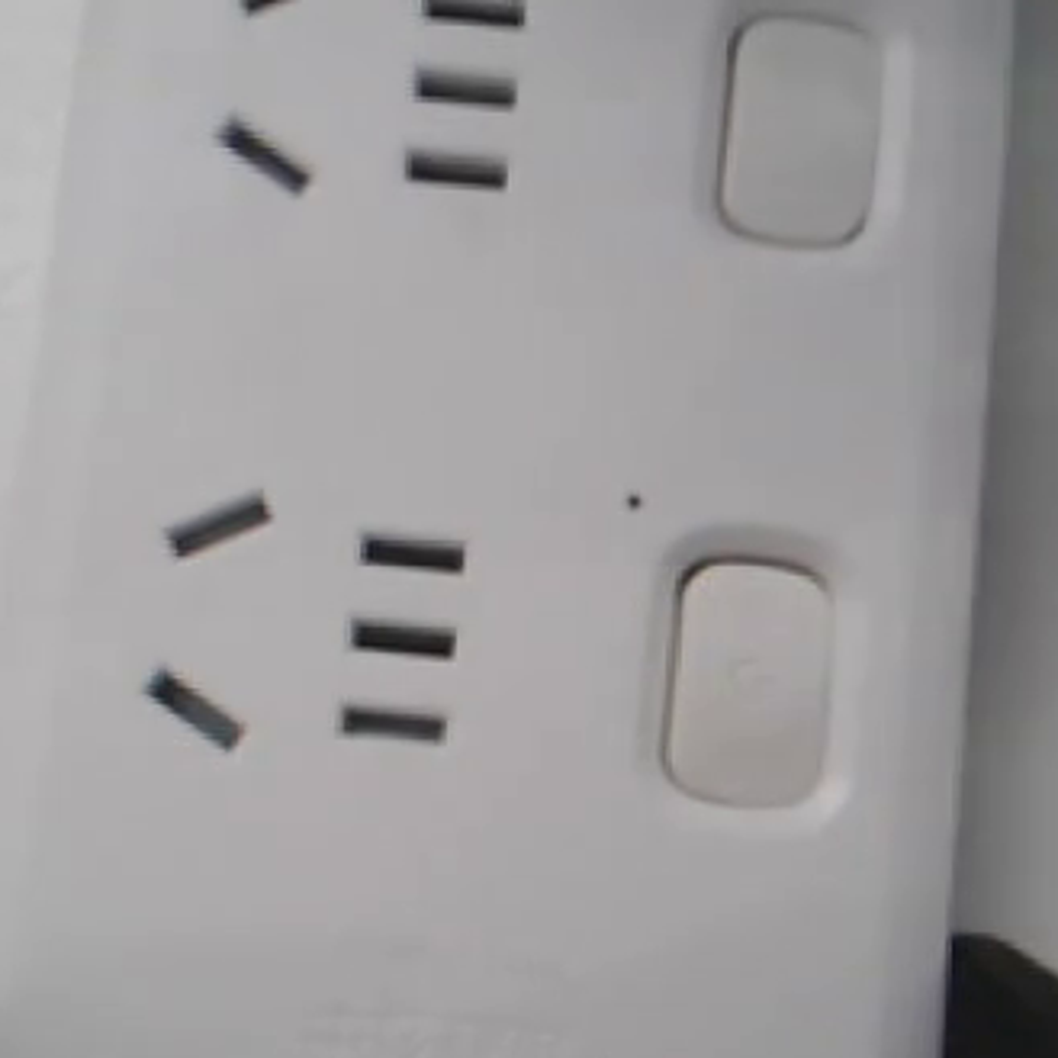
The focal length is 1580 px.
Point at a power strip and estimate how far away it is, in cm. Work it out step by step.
Location: (448, 966)
Opposite edges: (18, 640), (958, 709)
Size in pixels = sqrt((958 - 18)^2 + (709 - 640)^2) = 943 px
Actual size ≈ 6.7 cm
Depth = focal length * actual size / size in pixels = 1580 * 6.7 / 943 = 11.2 cm
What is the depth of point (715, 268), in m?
0.116
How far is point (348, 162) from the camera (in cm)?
11.7
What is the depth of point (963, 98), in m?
0.120
